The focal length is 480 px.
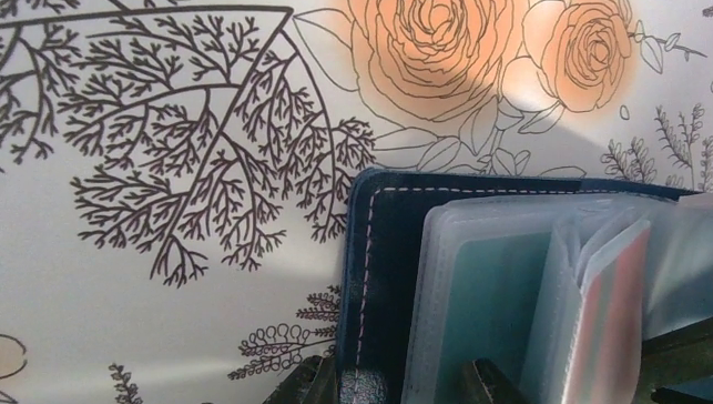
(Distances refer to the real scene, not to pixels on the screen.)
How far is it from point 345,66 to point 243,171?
2.5cm

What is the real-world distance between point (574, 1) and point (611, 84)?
0.023m

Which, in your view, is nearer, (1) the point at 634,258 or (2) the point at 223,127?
(2) the point at 223,127

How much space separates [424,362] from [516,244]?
0.095 ft

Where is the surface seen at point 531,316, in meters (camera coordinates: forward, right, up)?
(0.100, 0.038, -0.025)

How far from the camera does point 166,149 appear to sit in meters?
0.076

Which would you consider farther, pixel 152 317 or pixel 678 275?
pixel 678 275

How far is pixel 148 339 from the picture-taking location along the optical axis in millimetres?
81

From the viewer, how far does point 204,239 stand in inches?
3.20

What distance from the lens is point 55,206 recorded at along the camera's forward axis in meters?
0.072

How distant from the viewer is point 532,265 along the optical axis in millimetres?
97

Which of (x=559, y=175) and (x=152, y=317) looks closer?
(x=152, y=317)

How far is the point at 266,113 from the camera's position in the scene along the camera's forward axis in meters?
0.081

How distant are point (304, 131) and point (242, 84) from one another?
0.041 feet

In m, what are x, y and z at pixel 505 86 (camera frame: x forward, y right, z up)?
(0.099, 0.031, 0.024)

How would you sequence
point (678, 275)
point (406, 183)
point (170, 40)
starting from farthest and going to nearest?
point (678, 275), point (406, 183), point (170, 40)

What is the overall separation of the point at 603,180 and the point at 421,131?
57mm

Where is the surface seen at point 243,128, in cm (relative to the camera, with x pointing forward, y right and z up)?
(8.0, -1.8, 1.2)

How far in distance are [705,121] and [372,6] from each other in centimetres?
10.9

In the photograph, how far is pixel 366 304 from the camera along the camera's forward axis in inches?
3.71

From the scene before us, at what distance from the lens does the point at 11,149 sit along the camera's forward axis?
0.223ft

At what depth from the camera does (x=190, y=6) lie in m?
0.072

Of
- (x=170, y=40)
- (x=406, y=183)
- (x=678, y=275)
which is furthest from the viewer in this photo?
(x=678, y=275)
